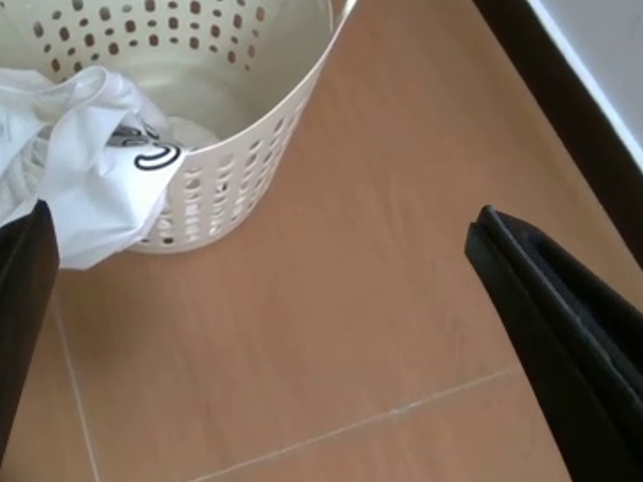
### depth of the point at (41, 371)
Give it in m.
0.706 metres

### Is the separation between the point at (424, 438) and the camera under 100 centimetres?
yes

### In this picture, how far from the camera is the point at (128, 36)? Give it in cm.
82.5 centimetres

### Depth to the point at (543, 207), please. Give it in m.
0.955 metres

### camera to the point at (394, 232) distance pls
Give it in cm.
88.9 centimetres

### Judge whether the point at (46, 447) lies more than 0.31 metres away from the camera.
yes

